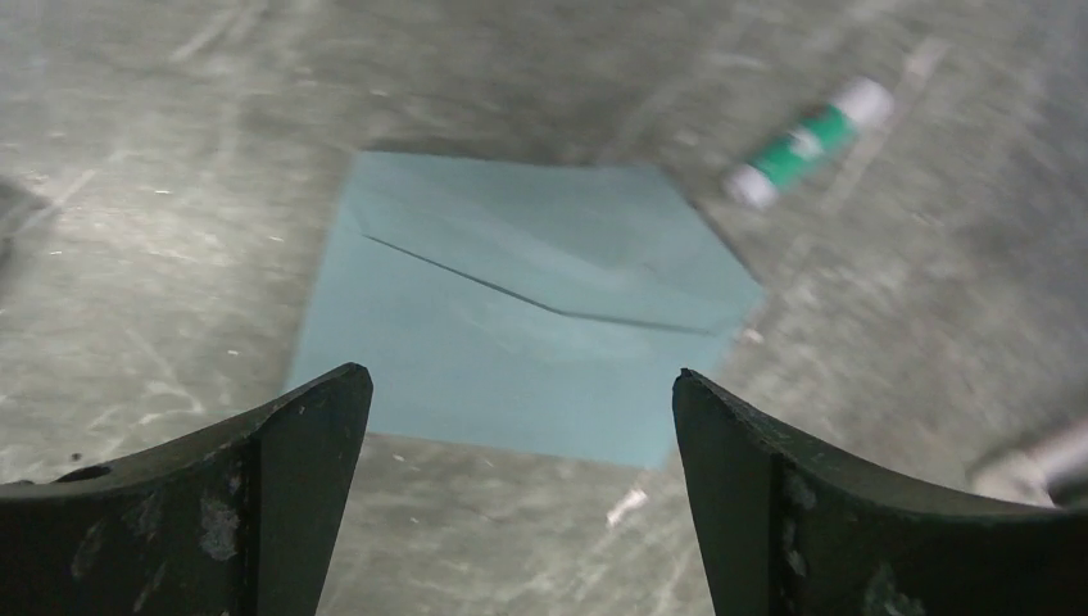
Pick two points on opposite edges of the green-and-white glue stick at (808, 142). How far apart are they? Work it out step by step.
Real size ≈ 2.2 cm
Edges: (795, 124), (823, 161)
Size in the image = √((823 − 795)² + (161 − 124)²) = 46 px
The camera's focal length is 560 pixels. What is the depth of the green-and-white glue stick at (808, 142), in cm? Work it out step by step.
Distance from the camera = focal length × real size / size in the image = 560 × 2.2 / 46 = 26.8 cm
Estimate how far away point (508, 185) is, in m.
0.24
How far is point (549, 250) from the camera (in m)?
0.26
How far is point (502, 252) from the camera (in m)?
0.25
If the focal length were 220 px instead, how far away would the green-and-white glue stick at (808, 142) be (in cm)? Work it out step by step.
Distance from the camera = focal length × real size / size in the image = 220 × 2.2 / 46 = 10.5 cm
